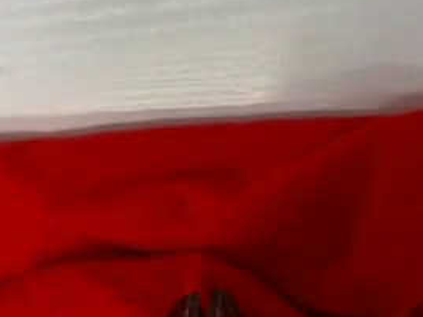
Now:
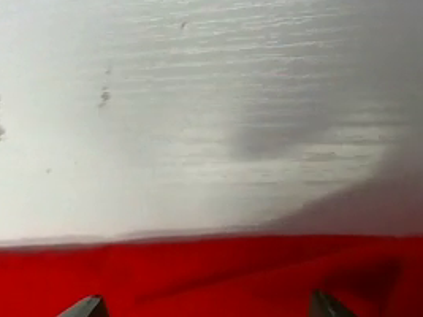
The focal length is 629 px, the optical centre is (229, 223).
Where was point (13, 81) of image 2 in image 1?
out of view
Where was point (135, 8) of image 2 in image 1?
out of view
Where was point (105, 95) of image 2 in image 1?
out of view
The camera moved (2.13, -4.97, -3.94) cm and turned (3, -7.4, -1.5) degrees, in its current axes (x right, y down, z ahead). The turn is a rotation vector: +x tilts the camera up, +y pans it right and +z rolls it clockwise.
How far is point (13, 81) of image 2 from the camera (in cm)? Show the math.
Match in image 1: out of view, so can't triangulate
Depth ≈ 18.7 cm
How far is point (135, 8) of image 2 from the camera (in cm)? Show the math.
Match in image 1: out of view, so can't triangulate
Depth ≈ 15.7 cm
